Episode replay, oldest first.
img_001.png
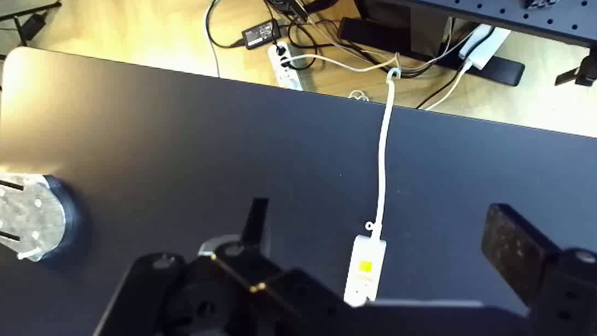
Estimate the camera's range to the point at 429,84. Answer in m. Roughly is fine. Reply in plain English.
1.44 m, roughly.
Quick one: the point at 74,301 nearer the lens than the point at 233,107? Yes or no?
No.
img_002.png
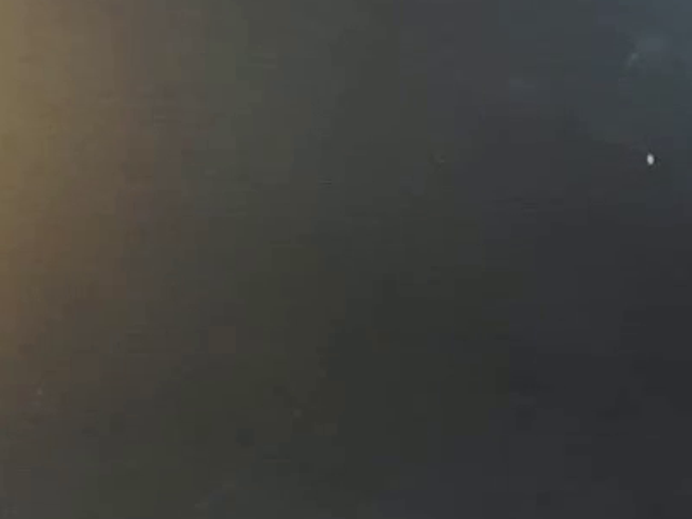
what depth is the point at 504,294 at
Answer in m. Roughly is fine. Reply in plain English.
Its depth is about 0.33 m.
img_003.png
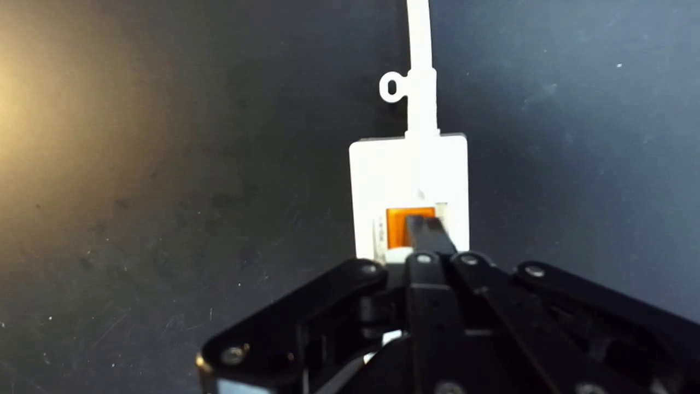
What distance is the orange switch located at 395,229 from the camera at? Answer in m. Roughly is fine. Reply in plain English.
The depth is 0.18 m.
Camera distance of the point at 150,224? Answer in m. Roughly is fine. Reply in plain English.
Maybe 0.25 m.
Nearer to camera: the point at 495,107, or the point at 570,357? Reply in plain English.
Should be the point at 570,357.
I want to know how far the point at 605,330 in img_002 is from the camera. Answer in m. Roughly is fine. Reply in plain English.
Its depth is about 0.32 m.
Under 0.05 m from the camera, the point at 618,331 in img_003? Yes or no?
No.
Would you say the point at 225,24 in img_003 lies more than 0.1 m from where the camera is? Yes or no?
Yes.
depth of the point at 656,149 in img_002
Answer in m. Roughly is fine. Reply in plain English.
Roughly 0.31 m from the viewpoint.
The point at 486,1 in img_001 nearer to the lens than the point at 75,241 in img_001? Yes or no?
Yes.
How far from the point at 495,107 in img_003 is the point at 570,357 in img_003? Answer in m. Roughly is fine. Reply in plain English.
Looks like 0.14 m.
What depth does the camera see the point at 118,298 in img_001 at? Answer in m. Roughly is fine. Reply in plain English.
It's 0.09 m away.
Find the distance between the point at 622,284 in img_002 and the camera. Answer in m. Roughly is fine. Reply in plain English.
It's about 0.32 m away.
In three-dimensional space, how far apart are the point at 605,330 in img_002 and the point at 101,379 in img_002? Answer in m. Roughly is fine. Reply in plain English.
My estimate is 0.15 m.
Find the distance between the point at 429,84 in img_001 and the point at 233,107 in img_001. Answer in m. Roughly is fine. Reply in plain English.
They're about 0.95 m apart.
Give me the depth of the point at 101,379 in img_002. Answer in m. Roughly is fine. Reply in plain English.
0.38 m.
